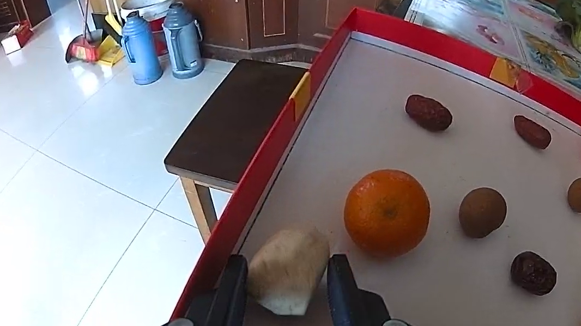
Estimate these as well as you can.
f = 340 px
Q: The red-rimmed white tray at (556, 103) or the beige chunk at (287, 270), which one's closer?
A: the beige chunk
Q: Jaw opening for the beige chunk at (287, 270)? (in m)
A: approximately 0.024 metres
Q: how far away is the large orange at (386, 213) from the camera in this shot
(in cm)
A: approximately 12.3 centimetres
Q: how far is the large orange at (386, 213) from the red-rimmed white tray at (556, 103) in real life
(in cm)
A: approximately 23.5 centimetres
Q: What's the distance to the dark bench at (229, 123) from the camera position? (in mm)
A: approximately 612 millimetres
